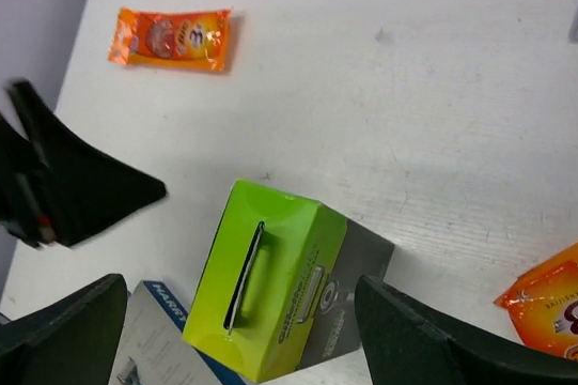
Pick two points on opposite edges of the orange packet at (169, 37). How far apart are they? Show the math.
Physical size ~ 6.4 cm
Endpoints: (167, 65), (171, 14)
Size in pixels = sqrt((171 - 167)**2 + (65 - 14)**2) = 51 px
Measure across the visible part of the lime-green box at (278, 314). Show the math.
Physical size ~ 9.4 cm
Endpoints: (256, 380), (318, 202)
Size in pixels = sqrt((318 - 256)**2 + (380 - 202)**2) = 188 px
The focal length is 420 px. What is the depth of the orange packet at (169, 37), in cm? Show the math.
Depth = focal length * physical size / size in pixels = 420 * 6.4 / 51 = 52.7 cm
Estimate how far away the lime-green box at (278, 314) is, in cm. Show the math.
Depth = focal length * physical size / size in pixels = 420 * 9.4 / 188 = 21.0 cm
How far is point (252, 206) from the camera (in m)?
0.225
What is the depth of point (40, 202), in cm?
26.0
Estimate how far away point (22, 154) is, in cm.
25.7
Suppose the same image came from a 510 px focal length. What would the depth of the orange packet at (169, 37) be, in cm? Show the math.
Depth = focal length * physical size / size in pixels = 510 * 6.4 / 51 = 64.0 cm
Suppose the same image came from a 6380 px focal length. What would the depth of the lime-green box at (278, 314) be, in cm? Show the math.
Depth = focal length * physical size / size in pixels = 6380 * 9.4 / 188 = 319.0 cm
